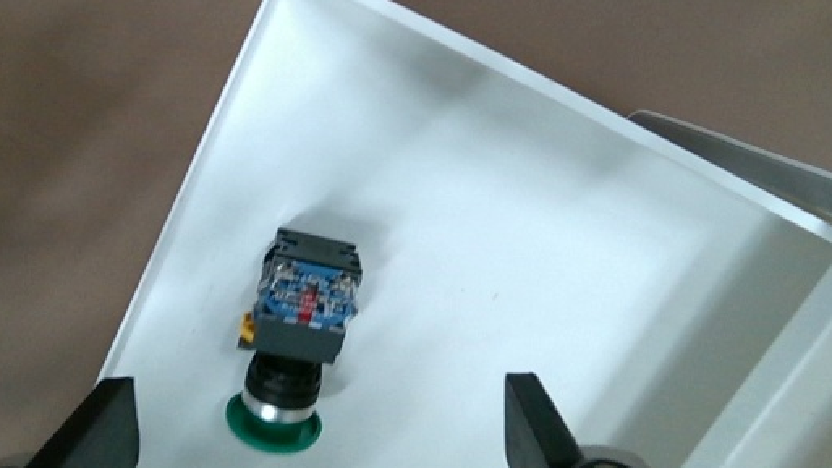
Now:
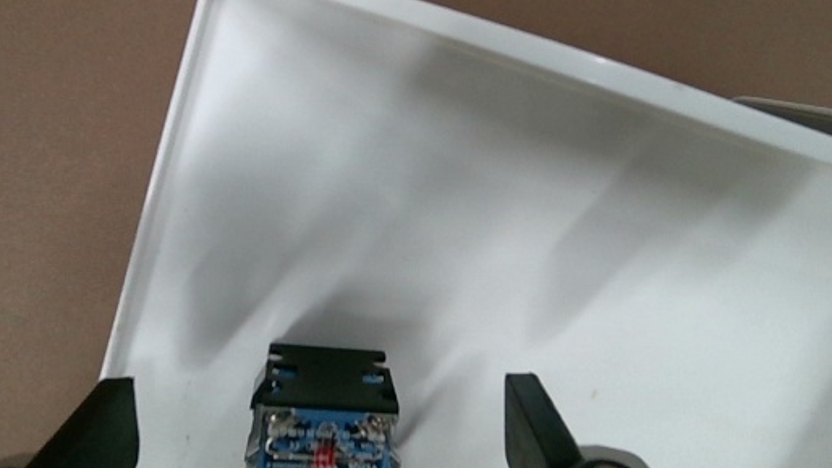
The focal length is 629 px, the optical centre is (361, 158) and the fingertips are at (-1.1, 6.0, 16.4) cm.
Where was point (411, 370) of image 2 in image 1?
[373, 259]
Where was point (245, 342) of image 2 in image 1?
[262, 223]
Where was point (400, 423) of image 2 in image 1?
[360, 291]
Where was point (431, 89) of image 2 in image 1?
[424, 76]
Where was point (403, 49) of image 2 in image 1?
[410, 47]
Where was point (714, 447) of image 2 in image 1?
[578, 344]
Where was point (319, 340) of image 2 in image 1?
[312, 230]
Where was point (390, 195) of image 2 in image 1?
[380, 140]
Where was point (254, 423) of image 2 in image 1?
[266, 269]
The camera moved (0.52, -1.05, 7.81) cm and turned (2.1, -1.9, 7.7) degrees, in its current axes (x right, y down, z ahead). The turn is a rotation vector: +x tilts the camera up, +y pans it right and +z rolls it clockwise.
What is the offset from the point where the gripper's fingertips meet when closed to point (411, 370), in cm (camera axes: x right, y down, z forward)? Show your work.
Match in image 1: (373, 259)
Lens distortion: small
With the camera's turn undone = (373, 259) rotated by (-2.1, 1.9, -7.7) degrees = (409, 279)
Parallax in y = 279 − 370 = -91 px
Pixels from centre = 279 − 158 = 121 px
Depth = (focal length × move down − pixels from centre × move ahead) ÷ parallax = (629 × (-1.05) − 121 × 7.81) ÷ (-91) = (-660.45 − 945.01) ÷ (-91) = -1605.46 ÷ (-91) = 17.6 cm
Right of the camera = (x − centre x) × depth ÷ focal length = (411 − 361) × 17.6 ÷ 629 = 1.4 cm
Down from the camera = (y − centre y) × depth ÷ focal length = (370 − 158) × 17.6 ÷ 629 = 5.9 cm
From the fingertips = (right, down, depth) − fingertips = (1.4, 5.9, 17.6) − (-1.1, 6.0, 16.4) = (2.5, -0.1, 1.2) cm
Is that point where the fingertips would close? maybe
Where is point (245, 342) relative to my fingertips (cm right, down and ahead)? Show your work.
Match in image 1: (262, 223)
Lens distortion: small
With the camera's turn undone = (262, 223) rotated by (-2.1, 1.9, -7.7) degrees = (294, 257)
Parallax in y = 257 − 342 = -85 px
Pixels from centre = 257 − 158 = 99 px
Depth = (focal length × move down − pixels from centre × move ahead) ÷ parallax = (629 × (-1.05) − 99 × 7.81) ÷ (-85) = (-660.45 − 773.19) ÷ (-85) = -1433.64 ÷ (-85) = 16.9 cm
Right of the camera = (x − centre x) × depth ÷ focal length = (245 − 361) × 16.9 ÷ 629 = -3.1 cm
Down from the camera = (y − centre y) × depth ÷ focal length = (342 − 158) × 16.9 ÷ 629 = 4.9 cm
From the fingertips = (right, down, depth) − fingertips = (-3.1, 4.9, 16.9) − (-1.1, 6.0, 16.4) = (-2.0, -1.1, 0.5) cm
Is that point where the fingertips would close? maybe
